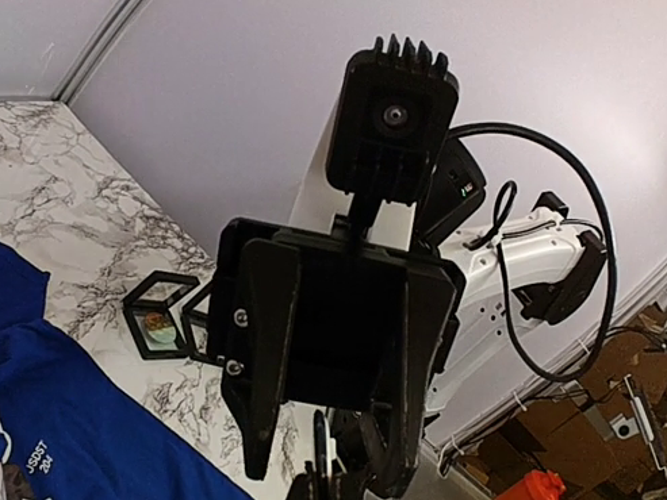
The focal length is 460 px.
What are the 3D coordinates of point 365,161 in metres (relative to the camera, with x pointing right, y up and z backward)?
(0.011, 0.031, -0.157)

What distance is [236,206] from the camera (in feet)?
2.528

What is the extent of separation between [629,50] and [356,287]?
764 mm

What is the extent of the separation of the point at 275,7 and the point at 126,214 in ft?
1.340

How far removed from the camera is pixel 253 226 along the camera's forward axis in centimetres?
18.3

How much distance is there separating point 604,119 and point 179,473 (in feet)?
2.611

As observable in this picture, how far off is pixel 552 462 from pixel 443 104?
268.6 cm

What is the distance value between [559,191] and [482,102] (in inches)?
7.88

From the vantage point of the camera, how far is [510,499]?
29.20 inches

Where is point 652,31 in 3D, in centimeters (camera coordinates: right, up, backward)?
(56.3, 38.3, -60.5)

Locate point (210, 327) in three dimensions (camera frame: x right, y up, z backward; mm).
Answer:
(-54, -34, -195)

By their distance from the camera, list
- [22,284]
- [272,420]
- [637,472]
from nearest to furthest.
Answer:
[272,420] → [22,284] → [637,472]

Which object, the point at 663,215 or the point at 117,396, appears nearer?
the point at 117,396

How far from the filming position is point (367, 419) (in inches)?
6.70

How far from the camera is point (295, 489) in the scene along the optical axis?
8.2cm

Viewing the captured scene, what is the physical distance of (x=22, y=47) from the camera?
0.542 metres

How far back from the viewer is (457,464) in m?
0.869

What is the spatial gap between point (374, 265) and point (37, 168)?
1.874 ft

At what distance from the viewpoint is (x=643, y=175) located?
67.6cm

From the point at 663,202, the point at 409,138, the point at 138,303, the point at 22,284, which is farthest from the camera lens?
the point at 663,202

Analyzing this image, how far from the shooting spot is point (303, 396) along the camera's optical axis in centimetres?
18.0

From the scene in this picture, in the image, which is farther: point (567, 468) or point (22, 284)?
point (567, 468)

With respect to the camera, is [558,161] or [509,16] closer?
[509,16]
